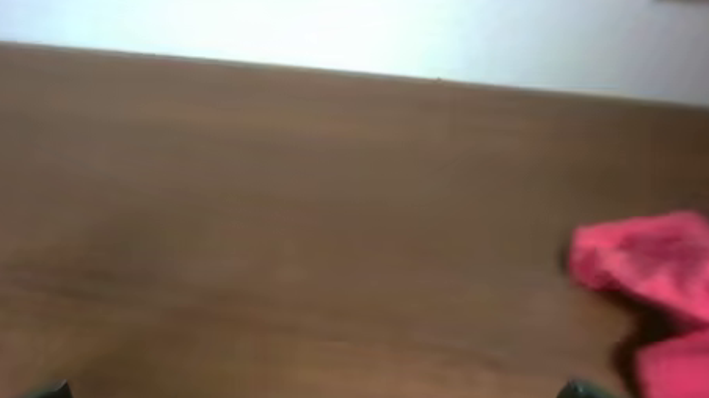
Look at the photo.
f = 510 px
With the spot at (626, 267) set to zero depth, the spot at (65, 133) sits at 11.6 cm.
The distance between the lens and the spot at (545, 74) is 68.6 cm.
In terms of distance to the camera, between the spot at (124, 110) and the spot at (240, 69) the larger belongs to the spot at (240, 69).
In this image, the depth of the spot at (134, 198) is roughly 47.8 cm.
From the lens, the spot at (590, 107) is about 67.7 cm away.
